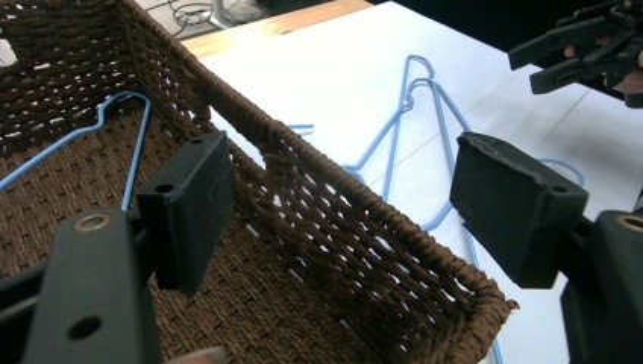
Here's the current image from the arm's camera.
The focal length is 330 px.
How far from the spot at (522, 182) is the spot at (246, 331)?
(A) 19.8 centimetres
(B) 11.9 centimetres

A

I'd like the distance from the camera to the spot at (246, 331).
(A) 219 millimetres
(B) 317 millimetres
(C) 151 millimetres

A

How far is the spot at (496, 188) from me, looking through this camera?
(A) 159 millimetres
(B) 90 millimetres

B

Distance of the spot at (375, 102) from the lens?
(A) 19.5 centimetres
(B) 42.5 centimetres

B

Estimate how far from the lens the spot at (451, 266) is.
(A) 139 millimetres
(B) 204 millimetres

A

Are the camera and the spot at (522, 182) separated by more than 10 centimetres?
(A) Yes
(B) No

B

